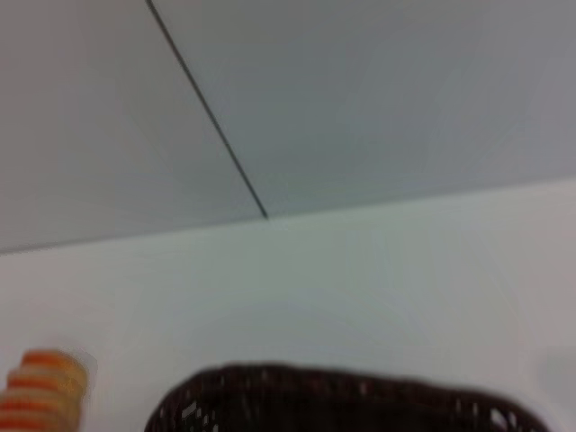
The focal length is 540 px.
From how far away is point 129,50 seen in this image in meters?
0.344

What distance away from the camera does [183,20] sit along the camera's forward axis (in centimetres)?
32.6

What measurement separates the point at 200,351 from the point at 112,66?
210 mm

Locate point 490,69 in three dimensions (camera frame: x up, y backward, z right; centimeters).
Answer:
(9.1, -33.9, 12.1)

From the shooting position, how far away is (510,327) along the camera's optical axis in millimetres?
353

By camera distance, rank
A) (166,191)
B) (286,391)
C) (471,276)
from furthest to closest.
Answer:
(166,191), (471,276), (286,391)

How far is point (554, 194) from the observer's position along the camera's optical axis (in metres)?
0.409

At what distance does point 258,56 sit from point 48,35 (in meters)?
0.130

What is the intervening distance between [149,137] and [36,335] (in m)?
0.202

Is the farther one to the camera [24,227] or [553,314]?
[24,227]

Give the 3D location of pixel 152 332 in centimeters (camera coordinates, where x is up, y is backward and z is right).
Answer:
(-9.1, -43.1, -11.1)

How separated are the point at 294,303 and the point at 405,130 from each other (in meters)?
0.150

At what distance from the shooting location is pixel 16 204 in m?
0.474

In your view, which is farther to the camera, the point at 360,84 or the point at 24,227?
the point at 24,227

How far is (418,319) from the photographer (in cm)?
37.5

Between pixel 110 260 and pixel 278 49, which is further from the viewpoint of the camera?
pixel 110 260

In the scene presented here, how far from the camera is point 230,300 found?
0.430 m

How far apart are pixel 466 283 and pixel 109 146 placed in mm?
279

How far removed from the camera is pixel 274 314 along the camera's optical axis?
16.15 inches

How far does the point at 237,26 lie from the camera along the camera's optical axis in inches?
12.84

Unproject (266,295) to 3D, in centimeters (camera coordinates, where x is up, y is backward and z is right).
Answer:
(-6.1, -42.3, -2.1)

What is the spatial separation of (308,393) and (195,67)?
0.212 metres

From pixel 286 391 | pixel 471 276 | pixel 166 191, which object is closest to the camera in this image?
pixel 286 391
